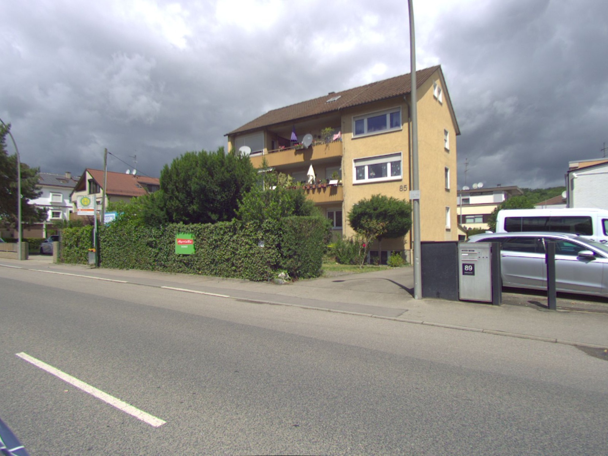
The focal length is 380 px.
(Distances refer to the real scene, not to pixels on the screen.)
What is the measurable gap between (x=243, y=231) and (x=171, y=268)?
4.28m

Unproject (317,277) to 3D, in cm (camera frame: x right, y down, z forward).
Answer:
(47, 164, 1291)

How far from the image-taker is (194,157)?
1412 cm

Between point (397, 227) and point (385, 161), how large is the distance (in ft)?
16.0

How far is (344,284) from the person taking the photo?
35.6 feet

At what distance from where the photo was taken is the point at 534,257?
9110 mm

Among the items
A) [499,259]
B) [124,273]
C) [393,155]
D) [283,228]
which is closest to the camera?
[499,259]

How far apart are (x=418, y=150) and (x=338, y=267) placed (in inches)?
351

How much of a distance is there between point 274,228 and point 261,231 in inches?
17.5

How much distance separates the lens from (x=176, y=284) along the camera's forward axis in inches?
463

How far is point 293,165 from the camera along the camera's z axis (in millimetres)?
26892

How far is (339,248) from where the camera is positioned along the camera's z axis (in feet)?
69.7

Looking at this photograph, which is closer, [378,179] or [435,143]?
[378,179]

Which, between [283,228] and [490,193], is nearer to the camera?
[283,228]

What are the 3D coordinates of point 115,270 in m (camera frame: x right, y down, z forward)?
(-8.20, 1.80, 16.15)

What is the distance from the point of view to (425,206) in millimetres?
22562

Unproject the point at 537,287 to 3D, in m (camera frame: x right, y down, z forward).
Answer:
(5.63, 1.39, 9.45)

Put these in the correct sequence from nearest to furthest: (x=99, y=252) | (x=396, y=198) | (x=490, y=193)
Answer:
1. (x=99, y=252)
2. (x=396, y=198)
3. (x=490, y=193)

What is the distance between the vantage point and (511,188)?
179ft

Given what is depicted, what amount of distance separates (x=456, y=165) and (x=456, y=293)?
898 inches

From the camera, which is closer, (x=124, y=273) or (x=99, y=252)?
(x=124, y=273)

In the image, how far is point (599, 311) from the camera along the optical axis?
7.13 metres

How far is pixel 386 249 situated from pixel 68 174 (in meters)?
66.1
